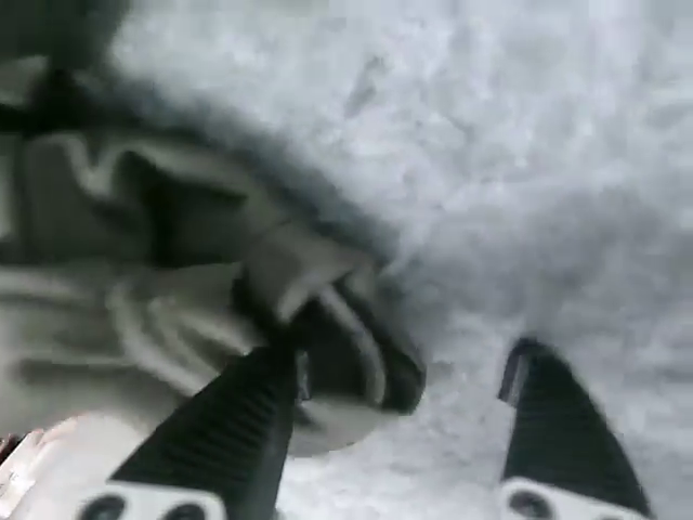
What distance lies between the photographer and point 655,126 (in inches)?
3.20

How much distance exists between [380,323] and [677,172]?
0.248 feet

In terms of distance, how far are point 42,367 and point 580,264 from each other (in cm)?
12.9

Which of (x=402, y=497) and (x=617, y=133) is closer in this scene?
(x=617, y=133)

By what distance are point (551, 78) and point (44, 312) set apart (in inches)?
4.71

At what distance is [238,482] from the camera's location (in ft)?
0.273

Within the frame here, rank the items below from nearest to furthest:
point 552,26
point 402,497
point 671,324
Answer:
point 552,26, point 671,324, point 402,497

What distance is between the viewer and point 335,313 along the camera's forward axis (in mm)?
131

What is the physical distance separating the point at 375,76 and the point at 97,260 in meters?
0.082

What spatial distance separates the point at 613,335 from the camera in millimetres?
113

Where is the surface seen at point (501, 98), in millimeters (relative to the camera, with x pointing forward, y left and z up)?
(88, -29, 28)

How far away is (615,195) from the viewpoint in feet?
0.301

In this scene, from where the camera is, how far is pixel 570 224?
0.325ft

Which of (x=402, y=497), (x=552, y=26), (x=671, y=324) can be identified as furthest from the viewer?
(x=402, y=497)

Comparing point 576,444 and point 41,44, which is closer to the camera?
point 576,444

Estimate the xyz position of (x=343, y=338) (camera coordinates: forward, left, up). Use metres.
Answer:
(0.135, -0.001, -0.023)

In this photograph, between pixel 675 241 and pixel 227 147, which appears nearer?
pixel 675 241

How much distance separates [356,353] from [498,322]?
1.54 inches

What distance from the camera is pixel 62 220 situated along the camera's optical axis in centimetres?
12.3

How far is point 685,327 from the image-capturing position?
0.344 ft

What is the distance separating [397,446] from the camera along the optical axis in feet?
0.615

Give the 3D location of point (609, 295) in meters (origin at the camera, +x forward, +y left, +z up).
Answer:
(0.107, -0.058, -0.009)

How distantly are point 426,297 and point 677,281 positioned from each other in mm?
54
